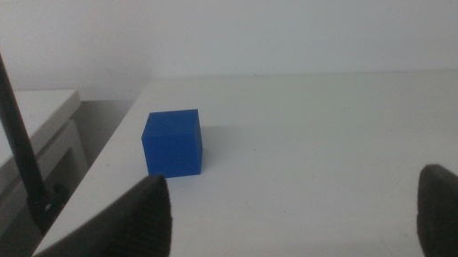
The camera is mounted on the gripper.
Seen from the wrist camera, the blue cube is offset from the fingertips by 11.3 centimeters to the left.
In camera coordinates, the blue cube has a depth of 39.5 centimeters.
